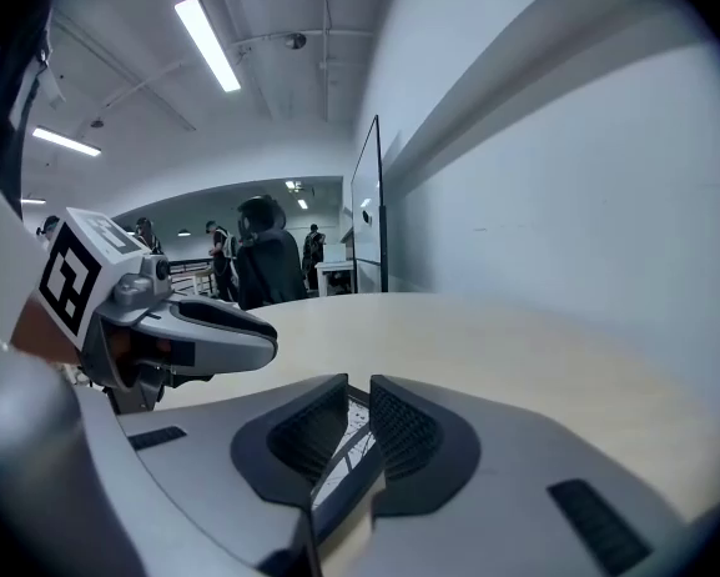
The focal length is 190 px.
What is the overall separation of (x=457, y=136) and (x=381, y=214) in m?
0.538

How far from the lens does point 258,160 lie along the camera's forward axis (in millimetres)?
2352

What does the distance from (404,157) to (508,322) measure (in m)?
1.076

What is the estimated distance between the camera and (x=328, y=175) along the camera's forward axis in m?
2.596

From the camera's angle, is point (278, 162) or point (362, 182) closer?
point (362, 182)

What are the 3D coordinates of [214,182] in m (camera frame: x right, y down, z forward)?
(-2.376, -1.671, 2.329)

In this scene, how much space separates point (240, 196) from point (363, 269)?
314.8 cm

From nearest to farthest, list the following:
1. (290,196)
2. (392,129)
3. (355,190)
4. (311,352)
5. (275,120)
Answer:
(311,352) → (392,129) → (355,190) → (275,120) → (290,196)

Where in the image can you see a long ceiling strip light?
[206,44]

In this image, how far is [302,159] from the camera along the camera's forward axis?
2457 mm

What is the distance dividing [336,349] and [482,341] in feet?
0.887

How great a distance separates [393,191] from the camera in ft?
4.982

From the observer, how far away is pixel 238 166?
7.632ft

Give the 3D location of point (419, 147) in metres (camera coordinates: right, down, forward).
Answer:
(0.328, -0.770, 0.849)

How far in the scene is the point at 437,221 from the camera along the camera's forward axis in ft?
3.052

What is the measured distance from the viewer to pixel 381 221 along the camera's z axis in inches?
38.44

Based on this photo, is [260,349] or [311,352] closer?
[260,349]

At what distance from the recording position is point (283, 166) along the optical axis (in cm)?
245.1
